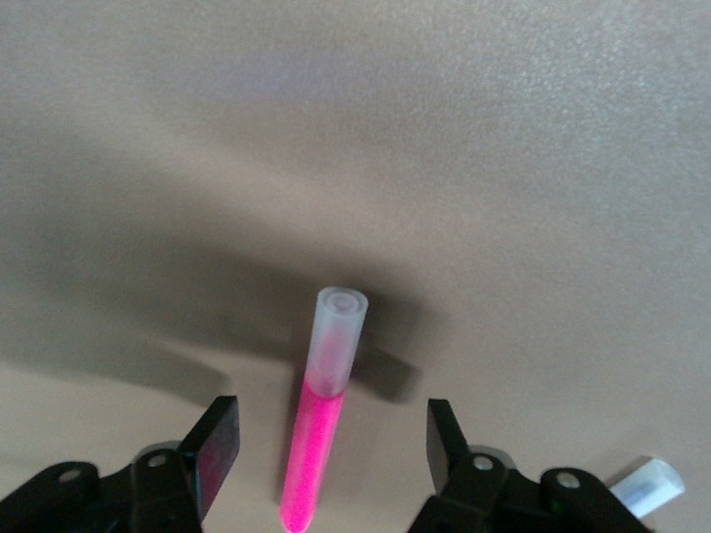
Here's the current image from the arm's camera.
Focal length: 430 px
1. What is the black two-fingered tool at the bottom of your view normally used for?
It is normally used for grasping and holding objects.
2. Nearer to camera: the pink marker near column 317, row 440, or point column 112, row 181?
point column 112, row 181
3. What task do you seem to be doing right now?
I seem to be lining up my gripper to pick up a bright pink, pen-like object.
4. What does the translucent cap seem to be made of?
Frosted plastic
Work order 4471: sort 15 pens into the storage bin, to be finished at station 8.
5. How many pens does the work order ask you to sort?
The work order asks me to sort 15 pens.
